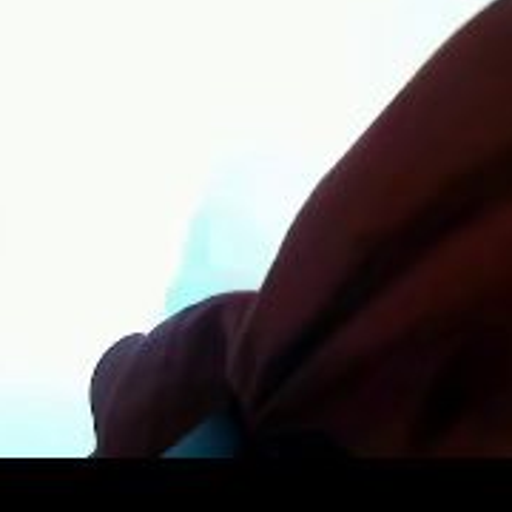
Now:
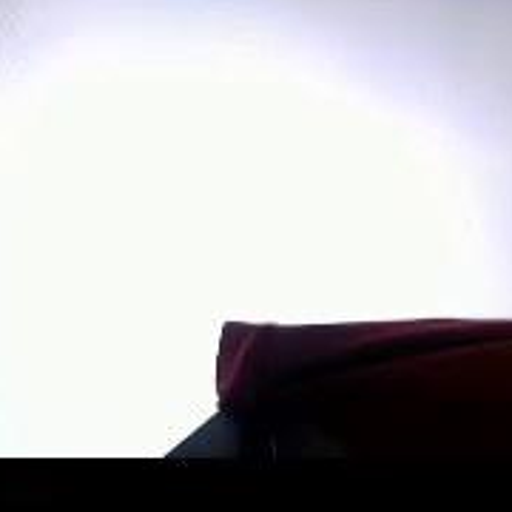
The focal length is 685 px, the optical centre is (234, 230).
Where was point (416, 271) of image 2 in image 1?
[217, 39]
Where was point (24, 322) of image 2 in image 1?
out of view
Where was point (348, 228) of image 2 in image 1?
out of view
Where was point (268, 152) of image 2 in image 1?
out of view
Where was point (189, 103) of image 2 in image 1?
out of view
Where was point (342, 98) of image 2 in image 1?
out of view
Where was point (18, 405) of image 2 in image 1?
out of view
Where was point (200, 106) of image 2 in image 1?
out of view
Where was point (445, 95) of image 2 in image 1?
out of view
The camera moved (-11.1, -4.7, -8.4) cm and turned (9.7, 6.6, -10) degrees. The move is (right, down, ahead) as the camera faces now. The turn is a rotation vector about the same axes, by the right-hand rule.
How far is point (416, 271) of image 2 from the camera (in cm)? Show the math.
In image 1: (217, 39)
Lens distortion: small
Without the rotation = (217, 39) rotated by (-9.7, -6.6, 10) degrees = (162, 151)
Parallax in x = 162 − 416 = -254 px
Pixels from centre = 162 − 234 = -72 px
Depth = (focal length × move right − pixels from centre × move ahead) ÷ parallax = (685 × (-11.1) − (-72) × (-8.4)) ÷ (-254) = (-7603.5 − 604.8) ÷ (-254) = -8208.3 ÷ (-254) = 32.3 cm
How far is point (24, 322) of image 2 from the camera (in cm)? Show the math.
In image 1: out of view, so can't triangulate
Depth by eye ≈ 30.8 cm
